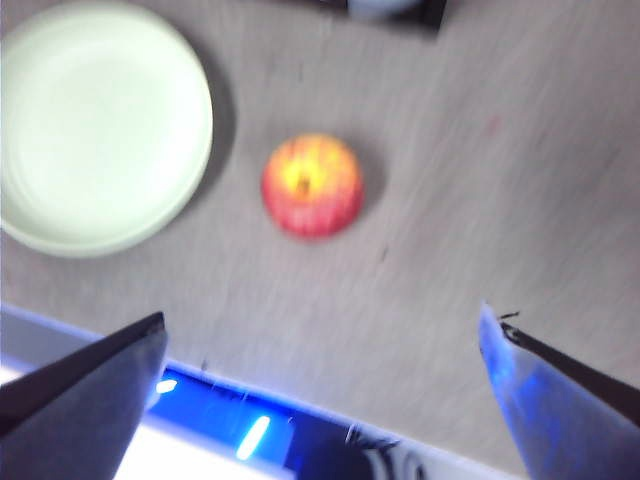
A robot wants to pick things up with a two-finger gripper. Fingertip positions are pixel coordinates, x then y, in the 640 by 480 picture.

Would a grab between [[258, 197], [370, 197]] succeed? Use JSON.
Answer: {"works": true}

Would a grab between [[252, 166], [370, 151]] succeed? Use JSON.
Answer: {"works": true}

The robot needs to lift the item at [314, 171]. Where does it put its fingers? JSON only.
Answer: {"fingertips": [[257, 221], [372, 167]]}

